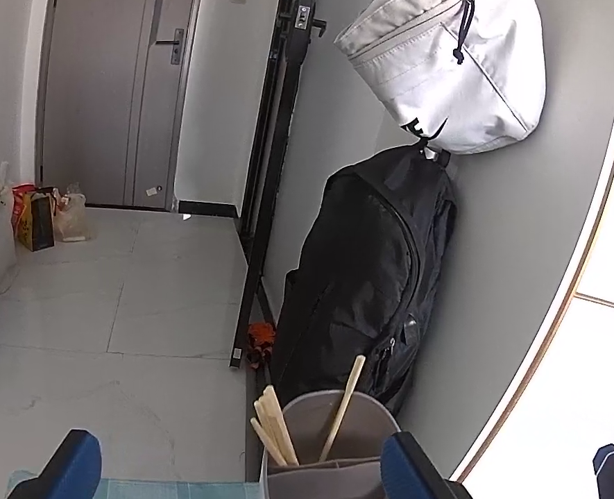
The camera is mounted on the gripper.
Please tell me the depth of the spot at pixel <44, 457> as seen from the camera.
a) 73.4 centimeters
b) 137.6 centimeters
a) 73.4 centimeters
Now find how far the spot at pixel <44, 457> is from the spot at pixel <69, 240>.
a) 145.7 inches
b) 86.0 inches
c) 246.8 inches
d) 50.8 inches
d) 50.8 inches
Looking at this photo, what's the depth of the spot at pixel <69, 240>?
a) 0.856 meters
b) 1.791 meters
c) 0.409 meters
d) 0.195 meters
b) 1.791 meters
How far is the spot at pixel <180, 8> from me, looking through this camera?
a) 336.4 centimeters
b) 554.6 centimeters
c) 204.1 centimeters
c) 204.1 centimeters
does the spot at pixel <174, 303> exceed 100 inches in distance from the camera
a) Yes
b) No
b) No
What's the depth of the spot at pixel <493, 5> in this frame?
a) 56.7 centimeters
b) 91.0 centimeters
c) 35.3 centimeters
c) 35.3 centimeters
